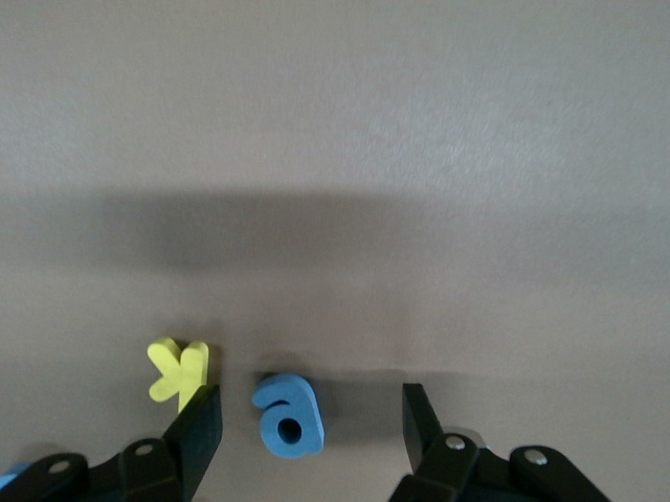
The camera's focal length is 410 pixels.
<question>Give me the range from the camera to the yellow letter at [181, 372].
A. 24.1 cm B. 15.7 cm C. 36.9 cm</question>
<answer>B</answer>
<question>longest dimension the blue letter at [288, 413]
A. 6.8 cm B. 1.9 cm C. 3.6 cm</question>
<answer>C</answer>
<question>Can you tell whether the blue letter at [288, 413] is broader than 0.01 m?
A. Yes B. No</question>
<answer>A</answer>
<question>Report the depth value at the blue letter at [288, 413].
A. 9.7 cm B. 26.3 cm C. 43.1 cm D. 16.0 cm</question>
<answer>D</answer>
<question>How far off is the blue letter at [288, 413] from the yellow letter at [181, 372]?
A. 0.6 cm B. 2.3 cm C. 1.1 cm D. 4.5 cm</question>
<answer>D</answer>
